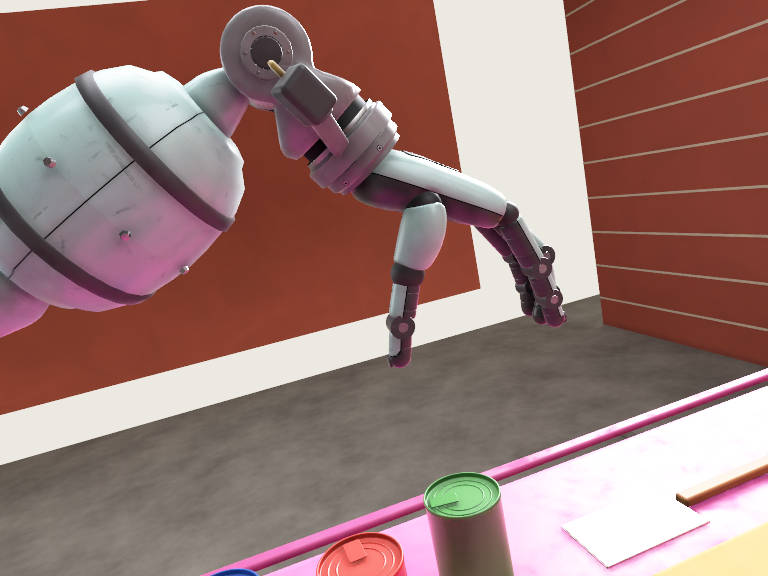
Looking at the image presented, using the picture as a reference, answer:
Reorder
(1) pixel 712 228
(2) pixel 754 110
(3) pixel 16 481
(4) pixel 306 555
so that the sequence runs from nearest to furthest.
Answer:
(4) pixel 306 555, (2) pixel 754 110, (1) pixel 712 228, (3) pixel 16 481

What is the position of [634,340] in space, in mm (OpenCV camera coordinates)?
(1485, 311, 3173)

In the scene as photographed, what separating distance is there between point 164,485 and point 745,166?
9.932ft

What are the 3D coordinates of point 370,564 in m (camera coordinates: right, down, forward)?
(-0.010, 0.209, 0.405)

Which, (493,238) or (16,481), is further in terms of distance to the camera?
(16,481)

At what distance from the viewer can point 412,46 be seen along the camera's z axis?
4895mm

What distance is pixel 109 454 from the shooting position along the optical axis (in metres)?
3.026

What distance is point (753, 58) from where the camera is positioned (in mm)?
2234

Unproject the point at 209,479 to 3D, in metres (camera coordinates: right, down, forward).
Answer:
(-0.813, 0.892, 2.494)

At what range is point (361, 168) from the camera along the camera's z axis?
1.071 feet

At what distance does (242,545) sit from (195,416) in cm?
157.3

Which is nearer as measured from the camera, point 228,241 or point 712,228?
point 712,228

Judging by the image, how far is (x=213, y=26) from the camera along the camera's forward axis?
14.395ft

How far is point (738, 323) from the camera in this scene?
2.598 m

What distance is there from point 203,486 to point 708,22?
3.082 metres

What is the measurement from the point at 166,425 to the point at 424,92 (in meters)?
3.589

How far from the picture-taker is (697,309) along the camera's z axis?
2.814 meters

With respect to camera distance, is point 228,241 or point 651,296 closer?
point 651,296

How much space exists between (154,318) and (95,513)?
2346mm

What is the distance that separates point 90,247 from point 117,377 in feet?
15.581

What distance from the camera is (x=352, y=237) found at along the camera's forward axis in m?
4.937

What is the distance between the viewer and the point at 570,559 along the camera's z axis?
50.2 cm

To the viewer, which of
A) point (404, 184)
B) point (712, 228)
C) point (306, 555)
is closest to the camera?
point (404, 184)
